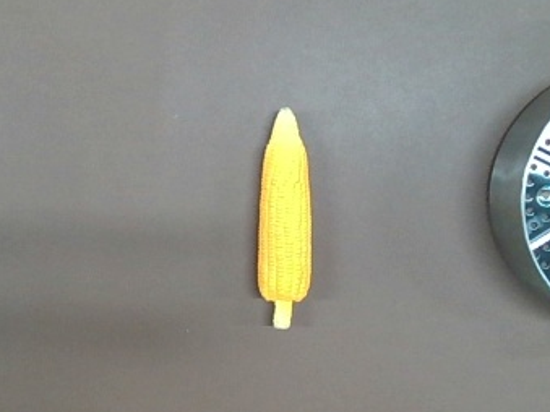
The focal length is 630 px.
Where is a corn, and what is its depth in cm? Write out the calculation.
Location: (286, 218)
Endpoints: (284, 109), (284, 328)
Size in the image = 328 − 109 = 219 px
True size ≈ 20.8 cm
Depth = focal length × true size ÷ size in the image = 630 × 20.8 ÷ 219 = 59.8 cm
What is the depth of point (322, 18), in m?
0.584
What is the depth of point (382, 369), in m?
0.634
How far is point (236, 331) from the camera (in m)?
0.643
